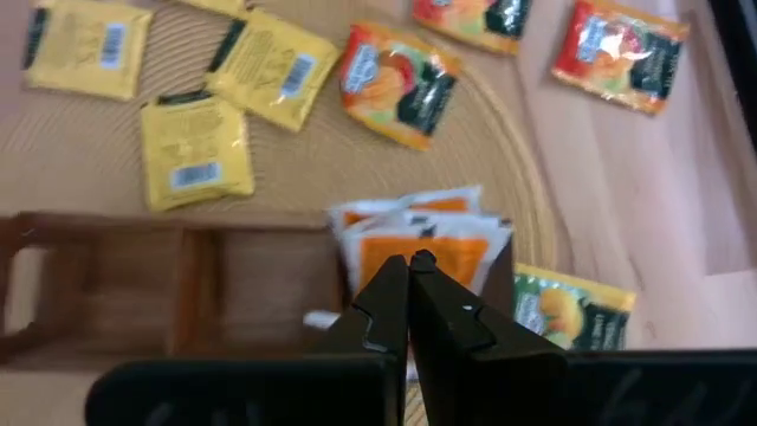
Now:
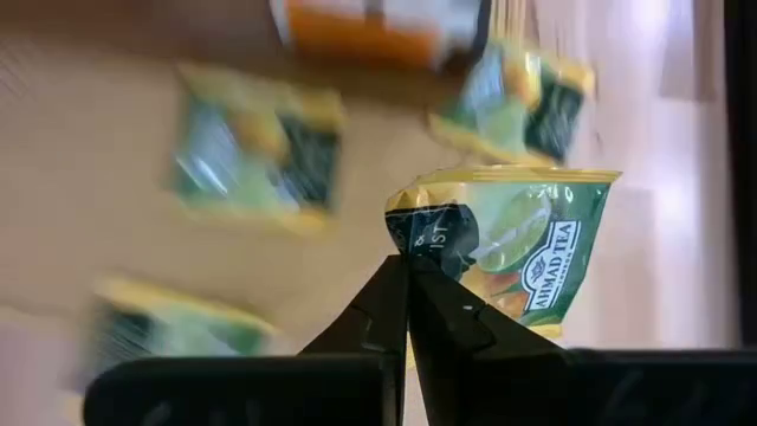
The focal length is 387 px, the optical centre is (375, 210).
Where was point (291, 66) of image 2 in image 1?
hidden
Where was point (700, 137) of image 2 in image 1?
out of view
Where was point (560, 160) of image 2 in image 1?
hidden
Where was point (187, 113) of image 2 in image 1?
hidden
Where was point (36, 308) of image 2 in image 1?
out of view
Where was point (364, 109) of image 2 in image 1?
hidden
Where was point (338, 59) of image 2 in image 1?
hidden
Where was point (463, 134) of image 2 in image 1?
hidden
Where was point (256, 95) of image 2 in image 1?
hidden
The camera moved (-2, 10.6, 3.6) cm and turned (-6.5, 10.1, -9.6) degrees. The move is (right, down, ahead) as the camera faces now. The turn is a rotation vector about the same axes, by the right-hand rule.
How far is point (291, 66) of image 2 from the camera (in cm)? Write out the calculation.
Same point in image 1: hidden, so can't triangulate
Depth by eye ~ 19.2 cm
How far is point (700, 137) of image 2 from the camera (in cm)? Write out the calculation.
Same point in image 1: out of view, so can't triangulate
Depth by eye ~ 23.5 cm
